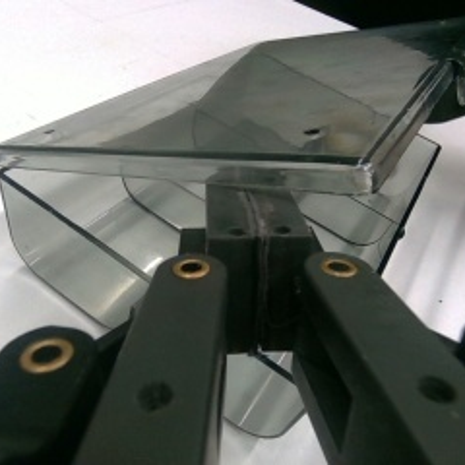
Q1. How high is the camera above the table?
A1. ~5.7 inches

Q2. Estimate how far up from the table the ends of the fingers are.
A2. ~2.9 inches

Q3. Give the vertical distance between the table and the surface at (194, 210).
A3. ~0.0 inches

